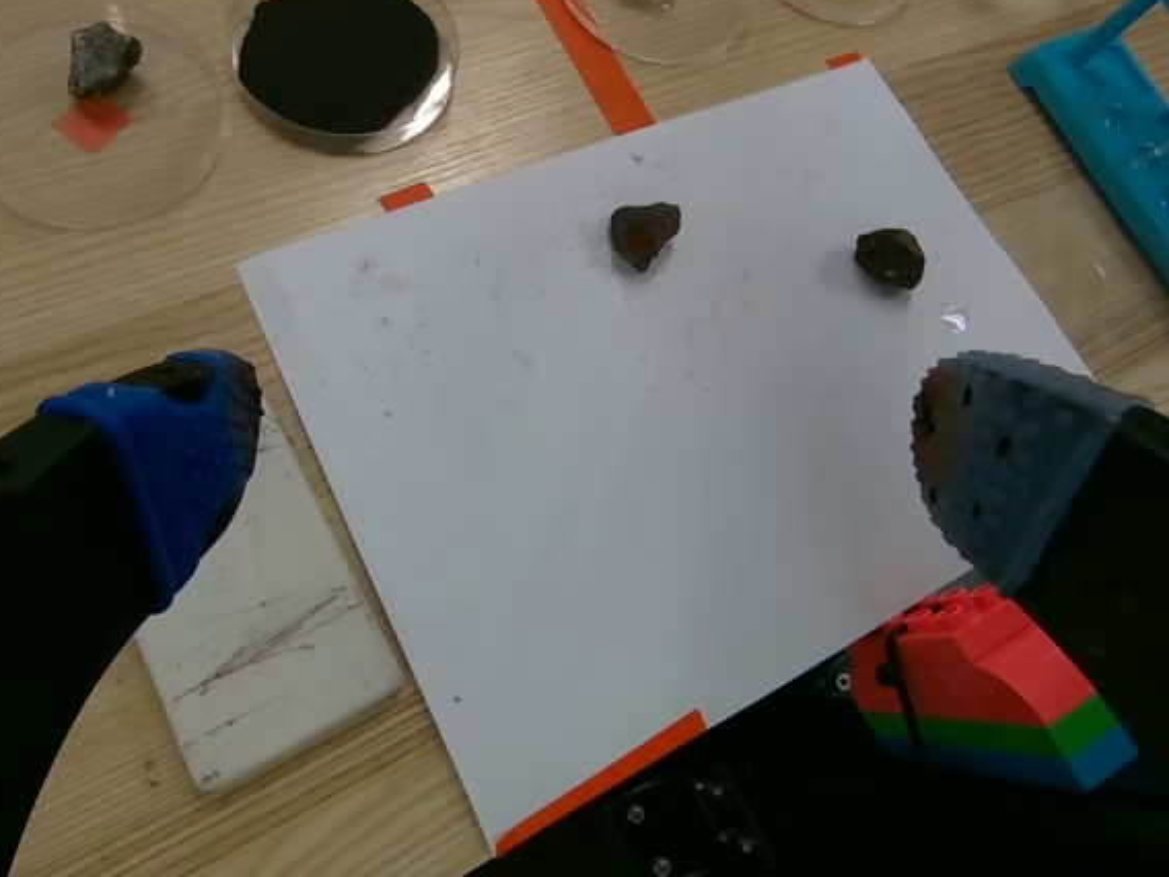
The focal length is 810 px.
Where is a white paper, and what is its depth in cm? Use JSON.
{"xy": [575, 505], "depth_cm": 27.3}
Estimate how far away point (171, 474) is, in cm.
9.3
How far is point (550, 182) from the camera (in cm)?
31.3
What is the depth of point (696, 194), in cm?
32.5
